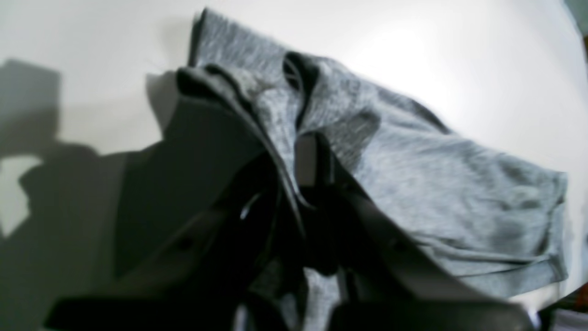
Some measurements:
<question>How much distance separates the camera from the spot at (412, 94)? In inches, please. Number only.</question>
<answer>9.7</answer>
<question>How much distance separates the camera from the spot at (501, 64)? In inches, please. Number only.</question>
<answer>13.8</answer>
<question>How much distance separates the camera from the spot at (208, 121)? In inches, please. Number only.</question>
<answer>5.4</answer>
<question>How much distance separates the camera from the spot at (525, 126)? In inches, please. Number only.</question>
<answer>14.5</answer>
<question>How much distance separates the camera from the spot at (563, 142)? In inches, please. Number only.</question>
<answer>17.4</answer>
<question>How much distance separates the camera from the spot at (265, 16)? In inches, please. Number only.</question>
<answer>7.0</answer>
